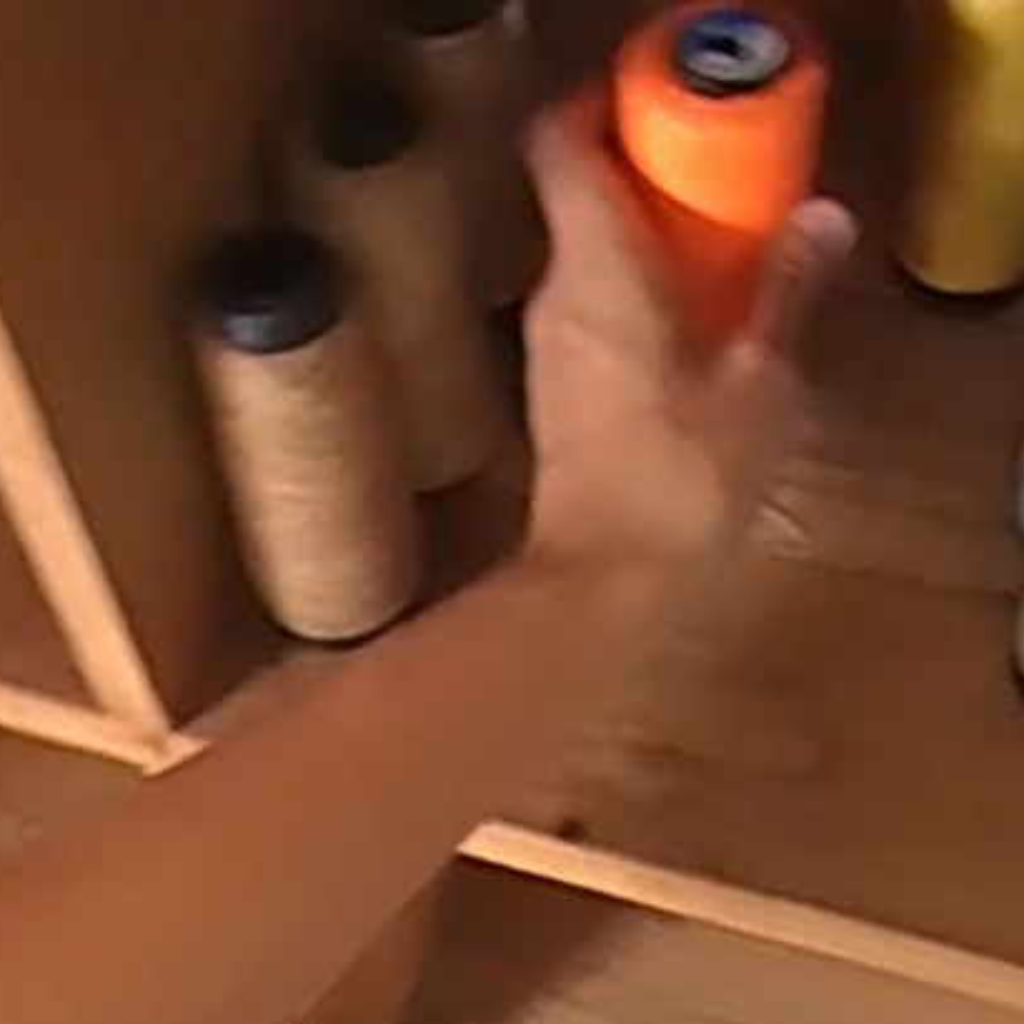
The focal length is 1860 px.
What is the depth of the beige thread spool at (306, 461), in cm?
47.3
